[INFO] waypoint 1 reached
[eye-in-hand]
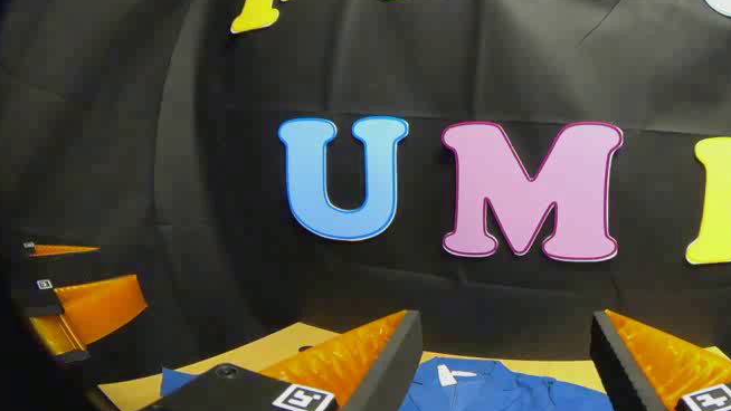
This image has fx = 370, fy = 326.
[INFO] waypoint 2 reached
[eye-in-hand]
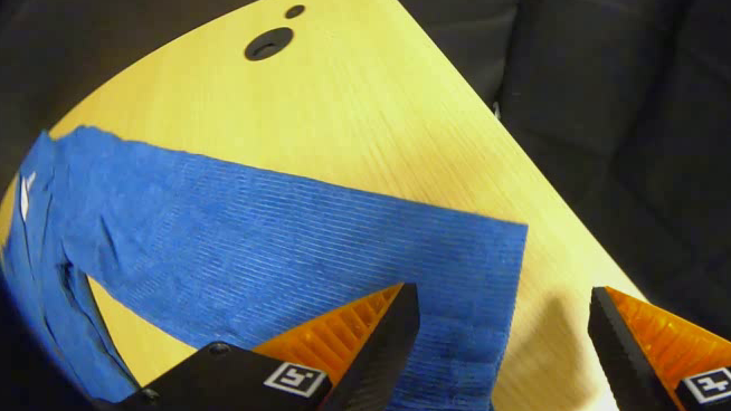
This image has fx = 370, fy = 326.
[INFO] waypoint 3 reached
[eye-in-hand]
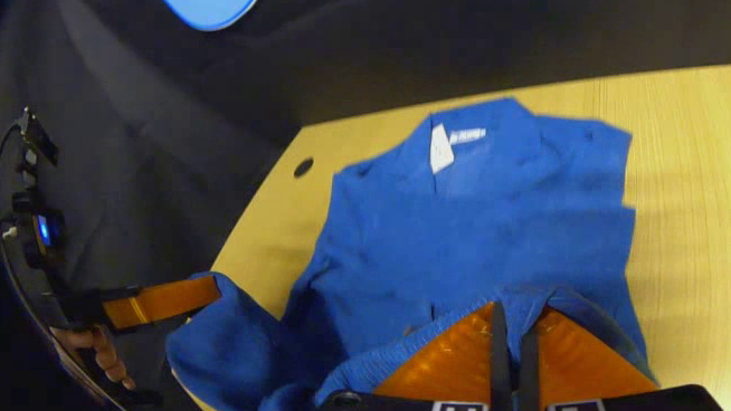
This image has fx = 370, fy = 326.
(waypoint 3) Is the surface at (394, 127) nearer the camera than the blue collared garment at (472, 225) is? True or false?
false

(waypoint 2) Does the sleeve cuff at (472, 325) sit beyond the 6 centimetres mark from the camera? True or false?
true

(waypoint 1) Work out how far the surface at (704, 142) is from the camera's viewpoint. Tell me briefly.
The depth is 45.2 centimetres.

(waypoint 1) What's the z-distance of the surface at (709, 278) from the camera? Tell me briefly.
Maybe 47.8 centimetres.

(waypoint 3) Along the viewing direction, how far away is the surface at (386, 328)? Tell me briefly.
It's about 36.8 centimetres away.

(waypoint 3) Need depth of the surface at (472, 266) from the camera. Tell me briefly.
Close to 35.2 centimetres.

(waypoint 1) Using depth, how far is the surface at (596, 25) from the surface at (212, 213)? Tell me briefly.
I get 112.6 centimetres.

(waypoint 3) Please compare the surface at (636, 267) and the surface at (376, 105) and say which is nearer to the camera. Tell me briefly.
The surface at (636, 267), it seems.

